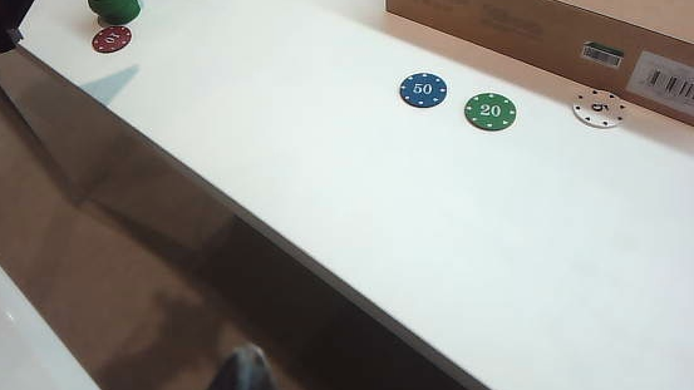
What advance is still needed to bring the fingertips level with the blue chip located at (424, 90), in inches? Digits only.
14.3
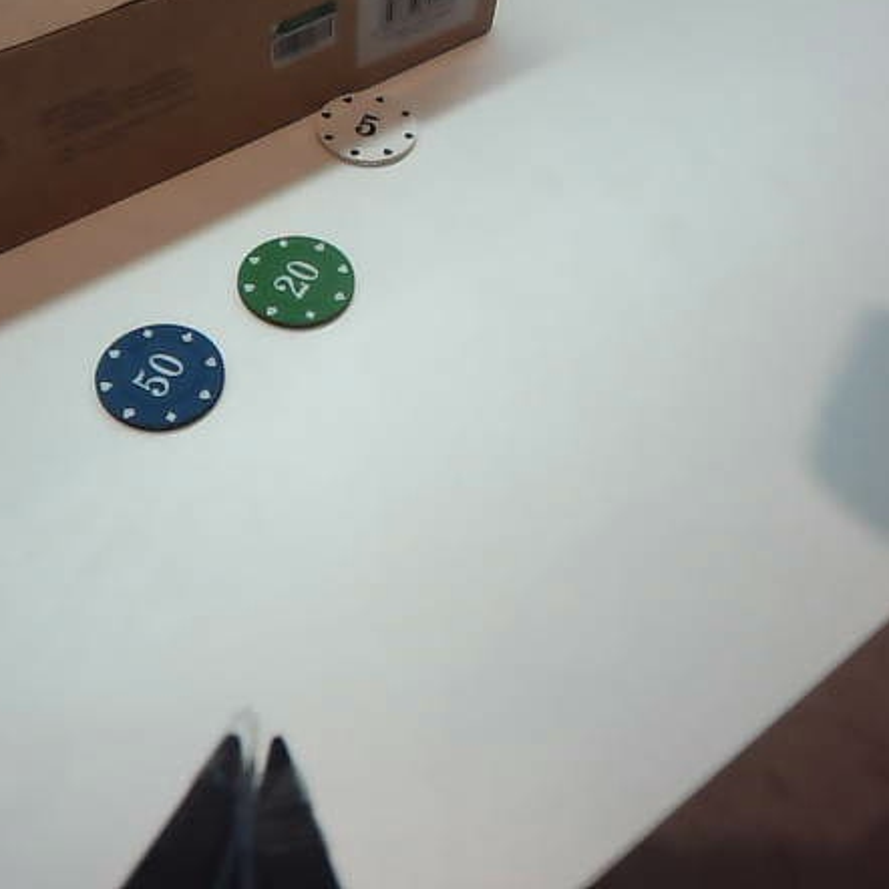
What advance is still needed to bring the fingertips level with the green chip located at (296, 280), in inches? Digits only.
8.5
